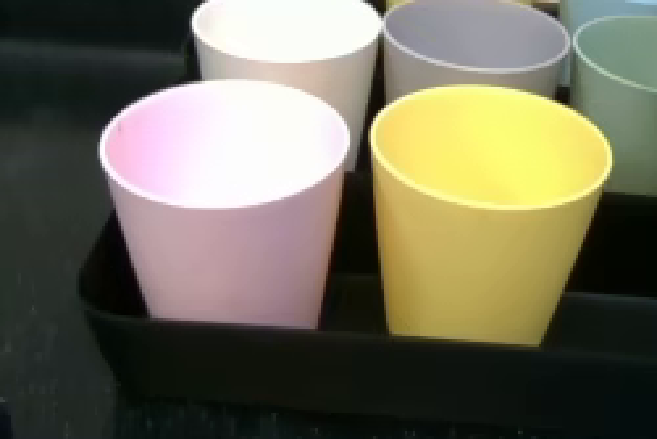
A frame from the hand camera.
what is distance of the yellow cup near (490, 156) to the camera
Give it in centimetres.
around 29.7cm
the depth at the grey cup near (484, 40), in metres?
around 0.370m
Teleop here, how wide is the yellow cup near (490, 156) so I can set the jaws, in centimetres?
around 6.4cm
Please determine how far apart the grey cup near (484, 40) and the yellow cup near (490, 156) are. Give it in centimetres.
around 9.0cm
